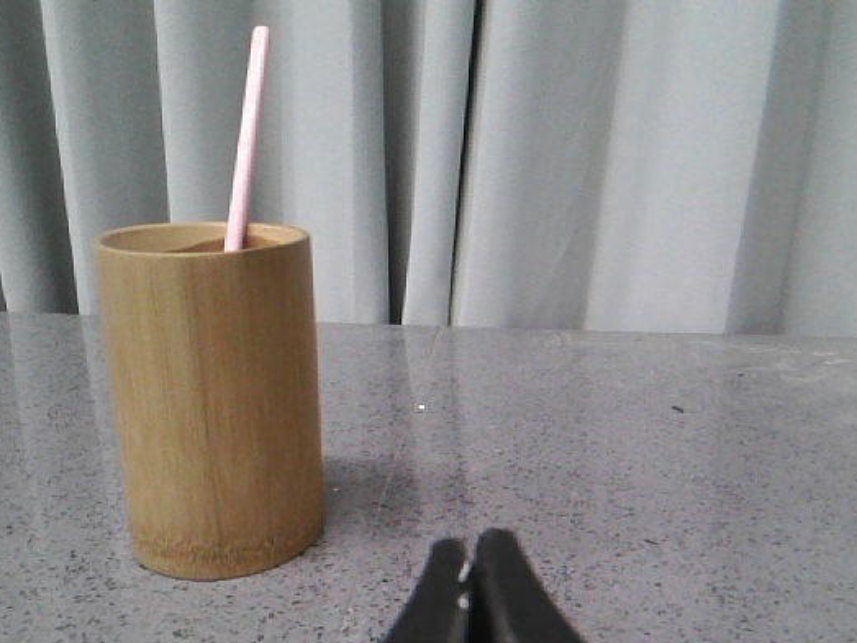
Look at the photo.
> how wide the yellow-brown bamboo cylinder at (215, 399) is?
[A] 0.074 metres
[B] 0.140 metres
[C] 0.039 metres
[A] 0.074 metres
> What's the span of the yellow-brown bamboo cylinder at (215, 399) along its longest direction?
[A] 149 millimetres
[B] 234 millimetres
[A] 149 millimetres
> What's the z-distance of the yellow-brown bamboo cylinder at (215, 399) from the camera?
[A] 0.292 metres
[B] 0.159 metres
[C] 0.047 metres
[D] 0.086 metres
[A] 0.292 metres
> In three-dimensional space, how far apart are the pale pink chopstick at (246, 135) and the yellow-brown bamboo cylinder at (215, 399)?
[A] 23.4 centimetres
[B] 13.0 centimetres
[B] 13.0 centimetres
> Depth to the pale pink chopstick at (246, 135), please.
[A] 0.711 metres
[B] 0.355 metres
[B] 0.355 metres
